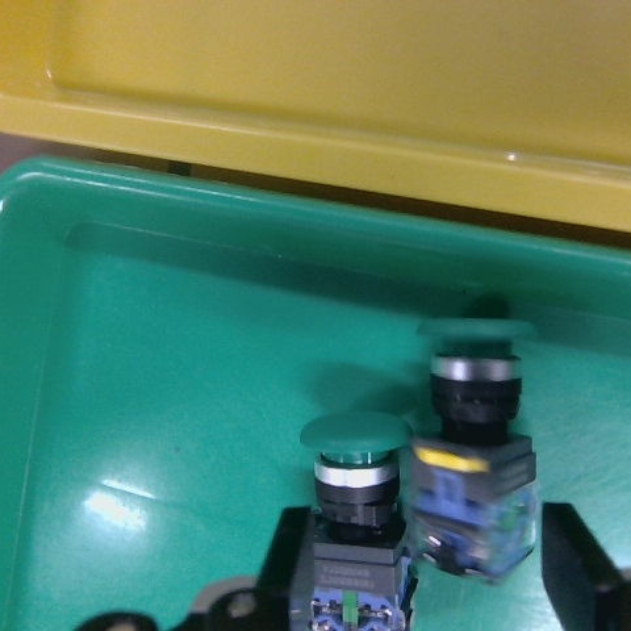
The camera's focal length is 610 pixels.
Prompt: gripper axis vs the green tray at pixel 154,395: inside 4.8 cm?
Response: No

Prompt: Lateral offset direction of the yellow tray at pixel 351,78 relative to the TCP: left or right?
Response: Left

Prompt: Up or down relative to the camera picture to get the arm pointing at the yellow tray at pixel 351,78?
Response: Up

Prompt: find the forward offset of the green tray at pixel 154,395 from the fingertips along the gripper's axis
Report lengths in cm.
Response: Approx. 9.1 cm

Prompt: How much farther forward along the approach axis is the yellow tray at pixel 351,78 than the fingertips (cm)?
Response: Approx. 8.5 cm

